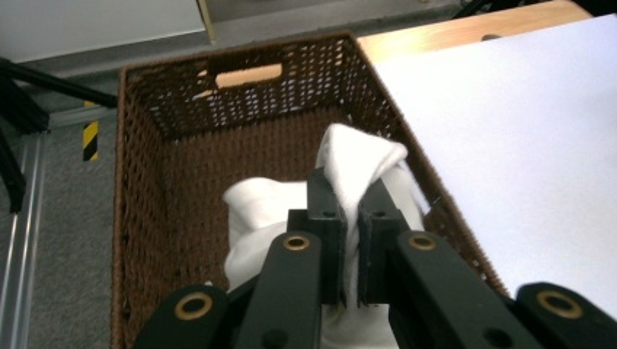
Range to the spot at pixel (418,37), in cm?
59.3 cm

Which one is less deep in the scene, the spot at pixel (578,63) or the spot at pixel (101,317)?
the spot at pixel (578,63)

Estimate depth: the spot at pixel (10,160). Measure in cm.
97.4 cm

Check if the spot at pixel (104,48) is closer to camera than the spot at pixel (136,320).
no

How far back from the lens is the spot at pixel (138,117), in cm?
33.8 cm

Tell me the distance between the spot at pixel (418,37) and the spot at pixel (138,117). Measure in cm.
50.5 cm

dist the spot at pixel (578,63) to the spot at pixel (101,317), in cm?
122.1 cm

